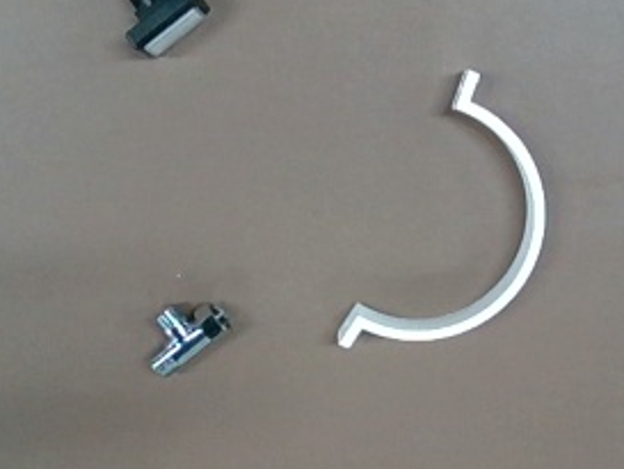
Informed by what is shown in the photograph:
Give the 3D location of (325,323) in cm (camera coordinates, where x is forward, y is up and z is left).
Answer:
(59.6, -6.0, -0.9)

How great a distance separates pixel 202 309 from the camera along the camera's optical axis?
1.949 ft

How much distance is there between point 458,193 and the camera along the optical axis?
22.90 inches

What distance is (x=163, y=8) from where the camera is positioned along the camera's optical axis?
541mm

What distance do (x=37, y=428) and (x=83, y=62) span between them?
25.2 centimetres

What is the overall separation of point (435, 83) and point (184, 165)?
0.561 ft

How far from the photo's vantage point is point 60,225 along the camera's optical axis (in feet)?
1.937

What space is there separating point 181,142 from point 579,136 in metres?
0.258

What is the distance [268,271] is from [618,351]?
243mm

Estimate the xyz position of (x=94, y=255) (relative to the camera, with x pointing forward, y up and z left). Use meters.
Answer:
(0.593, -0.014, 0.145)

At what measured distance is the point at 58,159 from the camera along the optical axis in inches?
22.98

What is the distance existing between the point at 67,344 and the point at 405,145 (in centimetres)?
26.4

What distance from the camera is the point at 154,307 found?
59.7 centimetres

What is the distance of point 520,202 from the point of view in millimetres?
581

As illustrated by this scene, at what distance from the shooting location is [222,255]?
591mm

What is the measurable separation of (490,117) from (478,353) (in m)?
0.159

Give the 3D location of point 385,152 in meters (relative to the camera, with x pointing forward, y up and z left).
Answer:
(0.579, 0.053, -0.048)

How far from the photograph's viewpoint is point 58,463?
0.616 m
